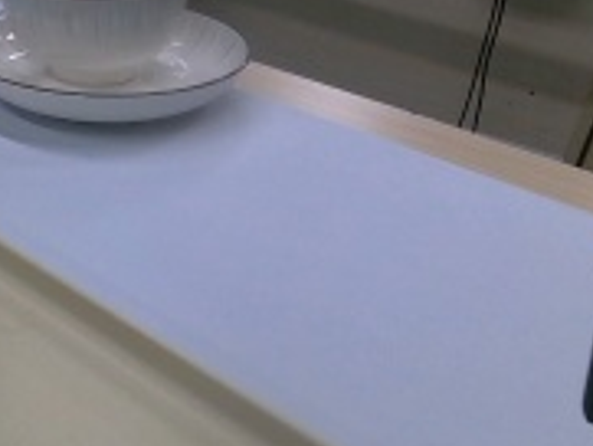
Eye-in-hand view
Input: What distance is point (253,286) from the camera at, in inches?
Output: 11.7 in
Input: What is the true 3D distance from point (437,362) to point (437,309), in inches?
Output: 1.3 in
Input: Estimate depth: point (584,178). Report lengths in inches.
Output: 19.0 in
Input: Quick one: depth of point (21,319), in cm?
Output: 25.1 cm
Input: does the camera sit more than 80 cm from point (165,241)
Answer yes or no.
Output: No
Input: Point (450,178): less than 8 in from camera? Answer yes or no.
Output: No
